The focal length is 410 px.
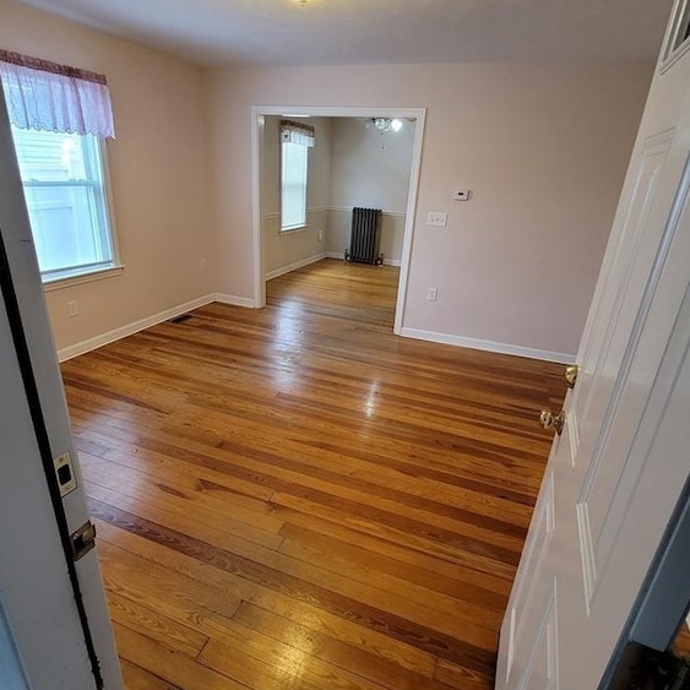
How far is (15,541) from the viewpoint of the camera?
1.81 ft

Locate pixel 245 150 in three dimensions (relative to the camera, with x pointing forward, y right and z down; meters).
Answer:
(4.01, -0.99, -1.95)

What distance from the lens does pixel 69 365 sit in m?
3.06

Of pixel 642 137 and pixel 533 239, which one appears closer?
pixel 642 137

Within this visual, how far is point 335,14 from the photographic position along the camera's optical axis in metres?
2.32

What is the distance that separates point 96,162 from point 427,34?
8.39 feet

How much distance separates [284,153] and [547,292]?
4.03m

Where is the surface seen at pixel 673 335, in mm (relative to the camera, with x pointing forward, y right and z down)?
(458, 360, -12)

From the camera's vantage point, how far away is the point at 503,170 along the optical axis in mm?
3367

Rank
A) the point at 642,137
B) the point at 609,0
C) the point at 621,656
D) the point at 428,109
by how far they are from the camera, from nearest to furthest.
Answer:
1. the point at 621,656
2. the point at 642,137
3. the point at 609,0
4. the point at 428,109

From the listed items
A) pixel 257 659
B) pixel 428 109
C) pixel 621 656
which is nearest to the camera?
pixel 621 656

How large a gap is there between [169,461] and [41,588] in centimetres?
165

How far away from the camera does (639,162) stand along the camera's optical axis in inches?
32.4

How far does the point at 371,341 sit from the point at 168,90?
9.52 feet

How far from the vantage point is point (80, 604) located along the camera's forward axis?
0.70 m

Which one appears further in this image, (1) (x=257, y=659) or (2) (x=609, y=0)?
(2) (x=609, y=0)

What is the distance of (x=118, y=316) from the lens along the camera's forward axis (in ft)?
11.7

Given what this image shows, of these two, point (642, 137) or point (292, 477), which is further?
point (292, 477)

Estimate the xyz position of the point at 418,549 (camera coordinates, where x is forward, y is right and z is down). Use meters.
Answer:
(1.78, 0.31, 0.86)

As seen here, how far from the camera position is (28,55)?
2.47 meters

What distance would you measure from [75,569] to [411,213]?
3569 mm

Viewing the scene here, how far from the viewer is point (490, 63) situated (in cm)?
311

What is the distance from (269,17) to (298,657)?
3211mm
